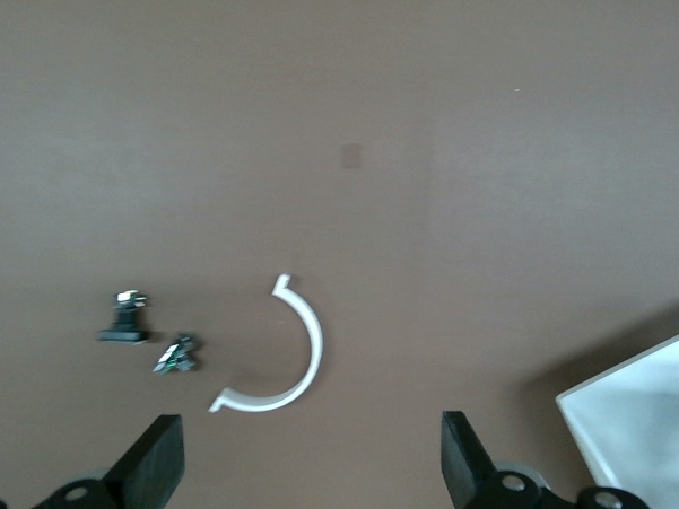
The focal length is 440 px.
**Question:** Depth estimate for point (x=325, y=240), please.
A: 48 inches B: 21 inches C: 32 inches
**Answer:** B

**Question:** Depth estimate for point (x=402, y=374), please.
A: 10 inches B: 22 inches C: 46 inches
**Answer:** B

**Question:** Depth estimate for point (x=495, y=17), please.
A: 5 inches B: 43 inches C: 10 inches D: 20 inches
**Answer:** D

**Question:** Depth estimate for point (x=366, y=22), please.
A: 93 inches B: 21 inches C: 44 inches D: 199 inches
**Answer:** B

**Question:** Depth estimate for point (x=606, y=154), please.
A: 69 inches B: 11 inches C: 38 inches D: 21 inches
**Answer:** D

